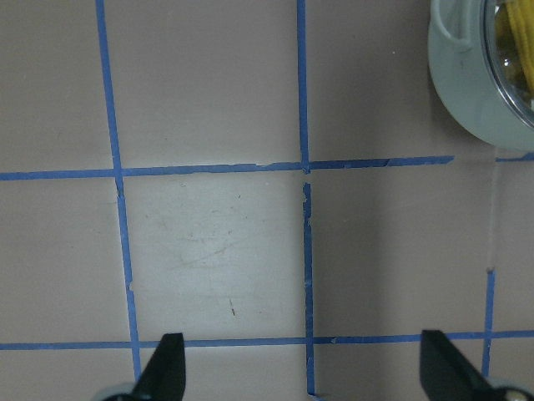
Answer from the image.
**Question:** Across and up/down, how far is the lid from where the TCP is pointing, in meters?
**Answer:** 0.229 to the right and 0.216 up

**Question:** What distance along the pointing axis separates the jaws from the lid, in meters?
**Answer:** 0.258

